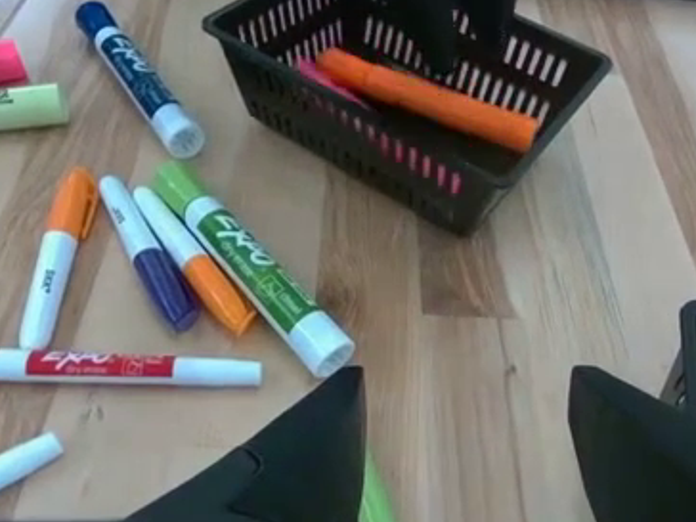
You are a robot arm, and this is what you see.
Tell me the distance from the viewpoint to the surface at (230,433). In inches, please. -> 8.6 inches
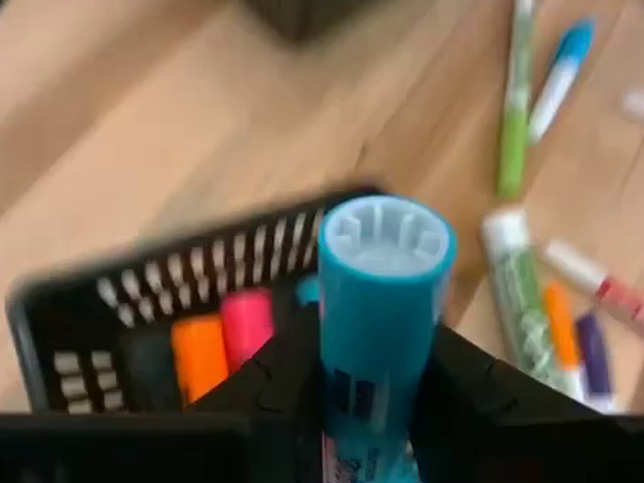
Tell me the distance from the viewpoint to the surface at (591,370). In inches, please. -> 7.6 inches
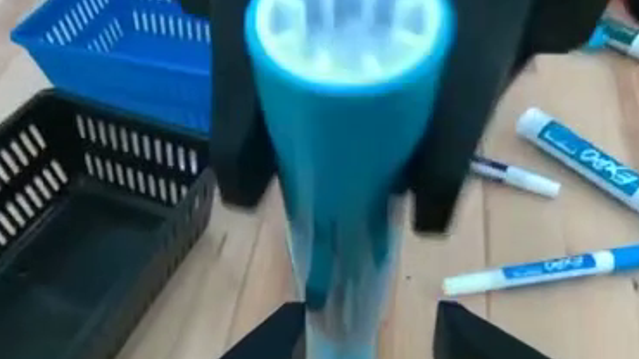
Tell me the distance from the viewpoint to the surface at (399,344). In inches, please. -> 10.0 inches
